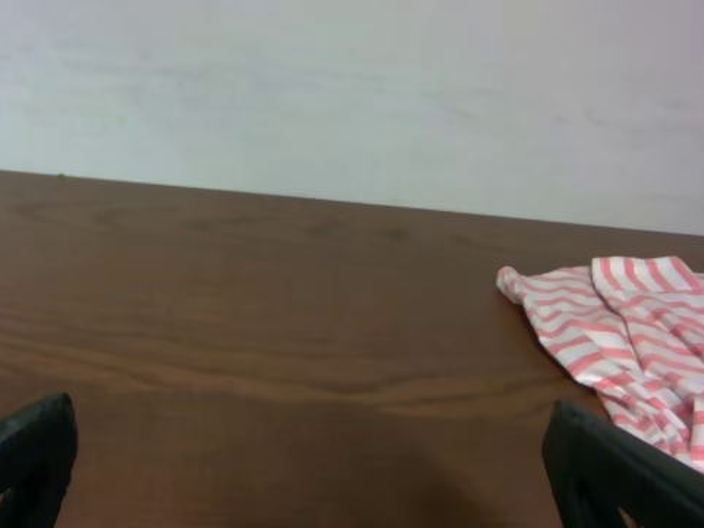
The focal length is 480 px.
<question>How far back from the lens is the point at (106, 452)? Round it. Write numbers in words.</question>
<answer>Ten inches.</answer>
<question>the striped shirt at pixel (668, 338) further from lens than the point at (211, 53)
True or false?</question>
<answer>False.</answer>
<question>Depth of the point at (327, 214) from the viewer? Round it. Write numbers in words.</question>
<answer>Twenty-three inches.</answer>
<question>Is the point at (521, 173) more in the foreground than the point at (656, 421)? True or false?</question>
<answer>False.</answer>
<question>Give an estimate of the distance between the striped shirt at pixel (668, 338) and the point at (327, 214). Round it. Write numbers in words.</question>
<answer>Fourteen inches.</answer>
<question>Depth estimate for the point at (671, 260), please. Round it. Write numbers in words.</question>
<answer>Twenty inches.</answer>
<question>Distance of the point at (106, 452) relative to the point at (521, 173)? Round it. Write numbers in words.</question>
<answer>Twenty-one inches.</answer>
